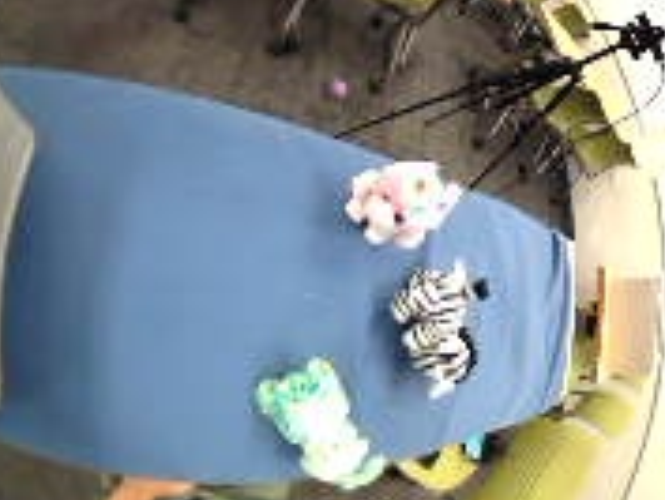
Q: Does the surface at column 343, row 257 sit beyond the 700 millimetres mark from the camera?
A: no
Q: Next, the distance between the surface at column 587, row 216 and the surface at column 524, row 283. Measure in mm. Just the number.
A: 2499
Q: distance from camera to the surface at column 467, row 62? Measure in mm. Just the number.
A: 1863
Q: Checking: how far is the surface at column 587, row 216 from my camera right now? Measure in mm. Just the number.
A: 2025
